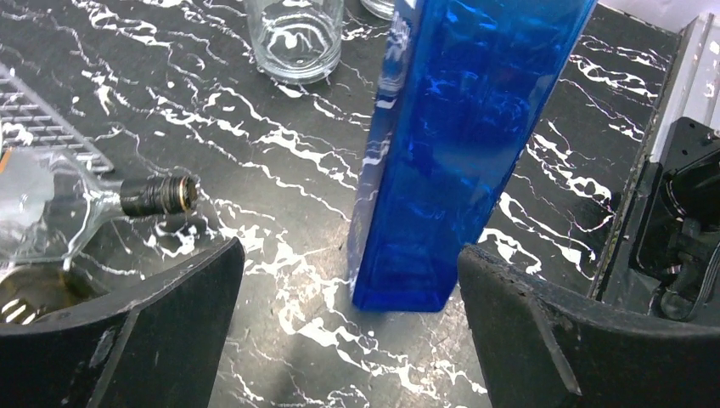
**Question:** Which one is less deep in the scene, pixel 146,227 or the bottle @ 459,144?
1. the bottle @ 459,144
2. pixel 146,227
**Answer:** 1. the bottle @ 459,144

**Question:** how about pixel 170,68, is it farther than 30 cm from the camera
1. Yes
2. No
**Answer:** 1. Yes

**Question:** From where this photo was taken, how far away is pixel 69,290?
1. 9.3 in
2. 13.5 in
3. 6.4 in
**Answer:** 1. 9.3 in

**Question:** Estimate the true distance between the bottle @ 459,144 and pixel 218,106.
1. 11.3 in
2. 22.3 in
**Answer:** 1. 11.3 in

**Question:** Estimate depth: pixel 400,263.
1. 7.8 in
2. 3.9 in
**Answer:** 1. 7.8 in

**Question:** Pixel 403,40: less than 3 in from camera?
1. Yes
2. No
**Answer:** 2. No

